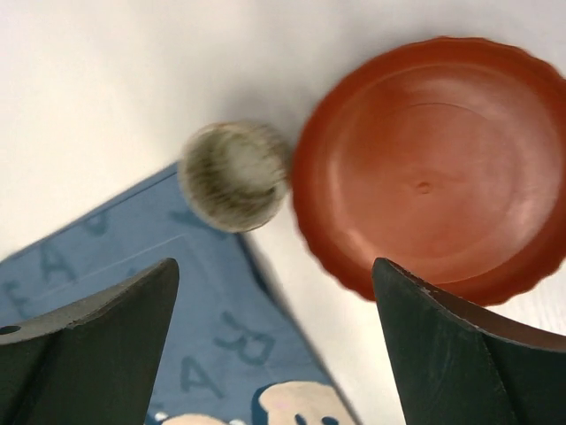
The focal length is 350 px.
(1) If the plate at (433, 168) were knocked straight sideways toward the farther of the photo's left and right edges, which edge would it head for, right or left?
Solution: left
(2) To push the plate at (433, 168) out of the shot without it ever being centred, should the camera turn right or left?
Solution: left
